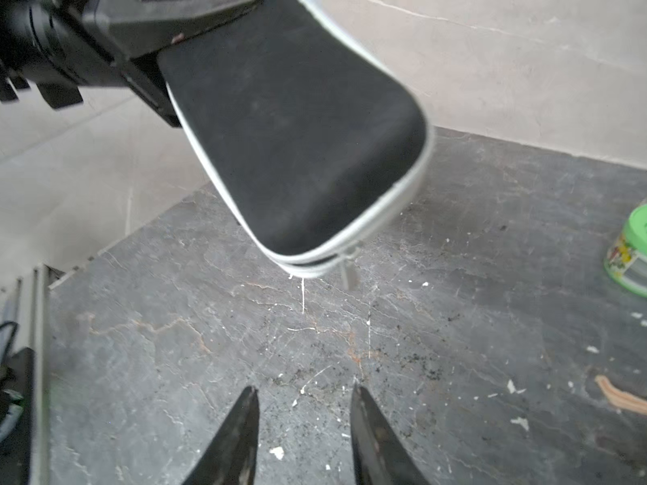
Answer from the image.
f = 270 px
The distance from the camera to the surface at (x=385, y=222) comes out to 94 mm.
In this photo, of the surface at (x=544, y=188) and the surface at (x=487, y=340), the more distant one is the surface at (x=544, y=188).
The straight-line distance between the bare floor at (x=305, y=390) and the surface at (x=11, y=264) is 601 mm.
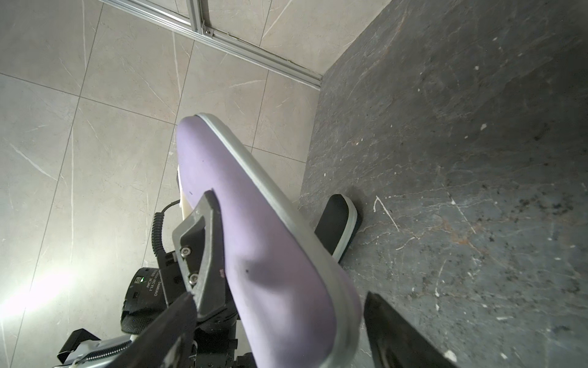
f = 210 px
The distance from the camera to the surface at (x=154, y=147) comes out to 628 mm.
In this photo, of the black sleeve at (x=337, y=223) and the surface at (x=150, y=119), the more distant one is the surface at (x=150, y=119).
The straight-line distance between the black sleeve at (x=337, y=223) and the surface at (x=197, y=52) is 664 mm.
